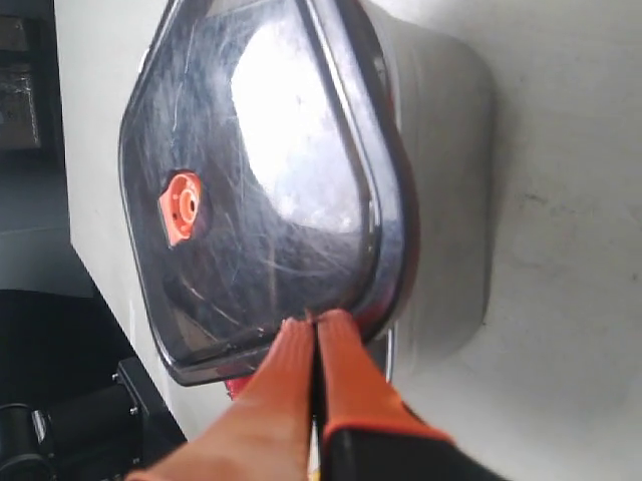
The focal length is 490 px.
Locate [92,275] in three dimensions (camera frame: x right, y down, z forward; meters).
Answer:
(-0.367, 0.090, 0.806)

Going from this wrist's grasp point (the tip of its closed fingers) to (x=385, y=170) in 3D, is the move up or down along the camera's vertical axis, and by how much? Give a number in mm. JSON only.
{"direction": "up", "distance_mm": 44}

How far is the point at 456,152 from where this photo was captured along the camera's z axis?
171mm

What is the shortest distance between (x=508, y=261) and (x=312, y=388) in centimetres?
11.1

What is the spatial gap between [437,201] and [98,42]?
22.58 inches

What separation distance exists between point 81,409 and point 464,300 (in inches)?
19.36

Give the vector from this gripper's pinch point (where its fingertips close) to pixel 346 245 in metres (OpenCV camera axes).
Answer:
(0.008, -0.025, 0.019)

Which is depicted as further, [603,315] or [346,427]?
[603,315]

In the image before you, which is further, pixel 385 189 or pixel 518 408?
pixel 518 408

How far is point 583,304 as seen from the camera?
0.515ft

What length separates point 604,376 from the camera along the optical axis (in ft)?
0.506

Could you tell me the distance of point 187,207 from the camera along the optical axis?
223mm

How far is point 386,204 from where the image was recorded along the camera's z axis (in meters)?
0.127

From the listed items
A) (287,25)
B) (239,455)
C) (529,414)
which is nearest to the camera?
(239,455)

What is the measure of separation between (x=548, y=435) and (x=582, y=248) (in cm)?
6.8

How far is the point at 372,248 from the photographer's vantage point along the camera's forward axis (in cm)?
13.2

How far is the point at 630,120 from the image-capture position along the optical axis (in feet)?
0.458

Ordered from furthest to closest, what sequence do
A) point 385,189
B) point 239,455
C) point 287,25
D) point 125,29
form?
point 125,29
point 287,25
point 385,189
point 239,455

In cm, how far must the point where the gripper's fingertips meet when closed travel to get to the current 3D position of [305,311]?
3.9

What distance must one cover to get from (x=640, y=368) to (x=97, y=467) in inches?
21.85

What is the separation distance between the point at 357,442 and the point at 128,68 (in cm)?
52.9

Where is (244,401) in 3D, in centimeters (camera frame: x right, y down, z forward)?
(-1.2, 2.9, 7.9)

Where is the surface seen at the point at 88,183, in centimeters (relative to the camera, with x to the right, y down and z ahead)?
(-35.4, -5.5, 76.3)

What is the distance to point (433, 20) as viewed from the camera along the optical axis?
0.190 m

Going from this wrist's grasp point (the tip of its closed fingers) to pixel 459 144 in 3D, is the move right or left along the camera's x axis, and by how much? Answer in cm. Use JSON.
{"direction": "right", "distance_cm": 4.9}

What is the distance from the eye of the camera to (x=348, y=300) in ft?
0.464

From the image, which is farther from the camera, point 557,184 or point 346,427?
point 557,184
